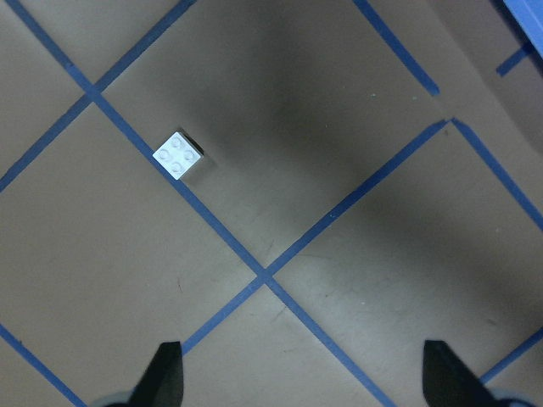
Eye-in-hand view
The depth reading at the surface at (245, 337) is 405 mm.
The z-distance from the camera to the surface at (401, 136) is 376 mm.
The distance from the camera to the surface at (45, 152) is 378 mm.
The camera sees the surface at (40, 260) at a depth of 394 mm.
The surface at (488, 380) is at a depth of 411 mm.
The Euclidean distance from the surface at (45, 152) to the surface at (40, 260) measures 109 mm.
